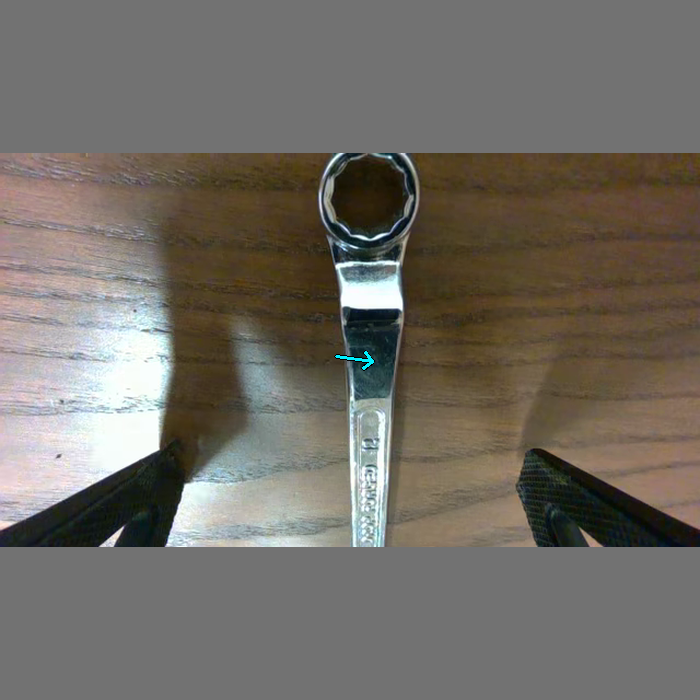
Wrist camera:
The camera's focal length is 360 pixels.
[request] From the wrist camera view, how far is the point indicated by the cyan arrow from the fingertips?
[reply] 35 millimeters.
